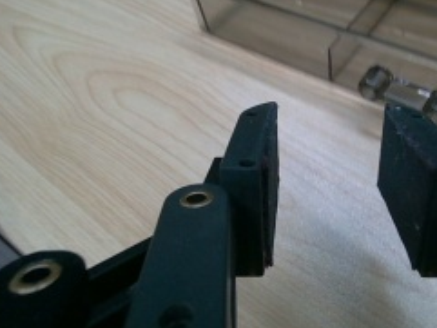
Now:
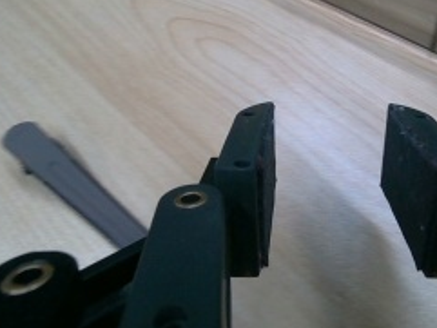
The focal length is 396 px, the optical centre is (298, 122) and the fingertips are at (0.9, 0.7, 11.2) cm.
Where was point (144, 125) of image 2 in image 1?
[57, 177]
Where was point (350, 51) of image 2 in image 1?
[257, 88]
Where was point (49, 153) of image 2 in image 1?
out of view
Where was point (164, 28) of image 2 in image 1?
[82, 81]
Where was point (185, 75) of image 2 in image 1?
[101, 125]
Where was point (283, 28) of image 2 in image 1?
[196, 72]
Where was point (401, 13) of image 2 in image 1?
[300, 49]
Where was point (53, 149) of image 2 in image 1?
out of view
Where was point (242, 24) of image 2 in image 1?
[157, 72]
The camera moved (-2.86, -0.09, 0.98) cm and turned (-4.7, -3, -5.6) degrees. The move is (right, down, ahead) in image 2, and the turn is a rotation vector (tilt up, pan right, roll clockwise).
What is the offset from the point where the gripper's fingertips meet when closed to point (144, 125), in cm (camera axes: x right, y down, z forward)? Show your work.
Same point in image 1: (57, 177)
Lens distortion: small
Corrected for the turn = (57, 177) rotated by (4.7, 3, 5.6) degrees = (83, 121)
Shift in x = 83 - 144 = -61 px
Pixels from centre = 83 - 298 = -215 px
Depth = (focal length · move right - pixels from centre · move ahead) / shift = (396 · (-2.86) - (-215) · 0.98) / (-61) = (-1132.56 - (-210.7)) / (-61) = -921.86 / (-61) = 15.1 cm
Right of the camera = (x - centre x) · depth / focal length = (144 - 298) · 15.1 / 396 = -5.9 cm
Down from the camera = (y - centre y) · depth / focal length = (125 - 122) · 15.1 / 396 = 0.1 cm
From the fingertips = (right, down, depth) - fingertips = (-5.9, 0.1, 15.1) - (0.9, 0.7, 11.2) = (-6.8, -0.6, 3.9) cm
Would the fingertips close on that exact spot? no
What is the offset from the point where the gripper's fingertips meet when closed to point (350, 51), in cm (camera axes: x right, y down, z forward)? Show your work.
Same point in image 1: (257, 88)
Lens distortion: small
Corrected for the turn = (257, 88) rotated by (4.7, 3, 5.6) degrees = (283, 52)
Shift in x = 283 - 350 = -67 px
Pixels from centre = 283 - 298 = -15 px
Depth = (focal length · move right - pixels from centre · move ahead) / shift = (396 · (-2.86) - (-15) · 0.98) / (-67) = (-1132.56 - (-14.7)) / (-67) = -1117.86 / (-67) = 16.7 cm
Right of the camera = (x - centre x) · depth / focal length = (350 - 298) · 16.7 / 396 = 2.2 cm
Down from the camera = (y - centre y) · depth / focal length = (51 - 122) · 16.7 / 396 = -3.0 cm
From the fingertips = (right, down, depth) - fingertips = (2.2, -3.0, 16.7) - (0.9, 0.7, 11.2) = (1.3, -3.7, 5.5) cm
Would the fingertips close on that exact spot? no
